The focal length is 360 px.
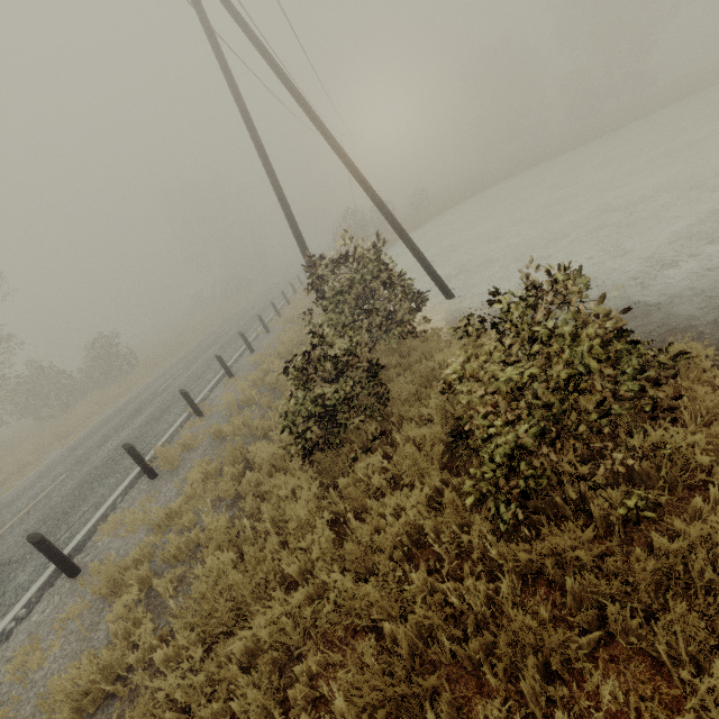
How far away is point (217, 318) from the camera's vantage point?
33.9 meters

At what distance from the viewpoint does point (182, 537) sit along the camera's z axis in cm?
598

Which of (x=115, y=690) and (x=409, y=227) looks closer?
(x=115, y=690)

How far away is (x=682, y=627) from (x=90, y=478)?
12.1 metres

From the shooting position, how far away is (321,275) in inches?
302

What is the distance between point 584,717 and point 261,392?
9.40 m

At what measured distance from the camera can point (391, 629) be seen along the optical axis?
10.5ft

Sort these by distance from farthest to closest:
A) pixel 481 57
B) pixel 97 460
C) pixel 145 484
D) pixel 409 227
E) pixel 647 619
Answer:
pixel 481 57 → pixel 409 227 → pixel 97 460 → pixel 145 484 → pixel 647 619

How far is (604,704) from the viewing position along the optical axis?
2295 mm

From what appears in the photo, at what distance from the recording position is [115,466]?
9.77 m

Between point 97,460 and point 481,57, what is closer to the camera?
point 97,460

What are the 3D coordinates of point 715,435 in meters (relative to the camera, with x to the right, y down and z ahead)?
(3.30, 0.70, 3.33)

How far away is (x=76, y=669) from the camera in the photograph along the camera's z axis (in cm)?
446

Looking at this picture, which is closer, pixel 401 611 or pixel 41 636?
pixel 401 611

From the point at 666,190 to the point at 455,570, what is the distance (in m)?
14.8

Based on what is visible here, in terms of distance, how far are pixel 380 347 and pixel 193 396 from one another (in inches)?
309

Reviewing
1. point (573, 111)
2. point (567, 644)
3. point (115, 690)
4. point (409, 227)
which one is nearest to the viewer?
point (567, 644)

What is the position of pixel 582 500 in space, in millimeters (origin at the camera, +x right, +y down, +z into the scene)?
(2102, 1329, 3389)

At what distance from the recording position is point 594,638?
271 cm

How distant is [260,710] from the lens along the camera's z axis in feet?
10.3

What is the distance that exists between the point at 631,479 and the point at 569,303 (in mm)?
2010
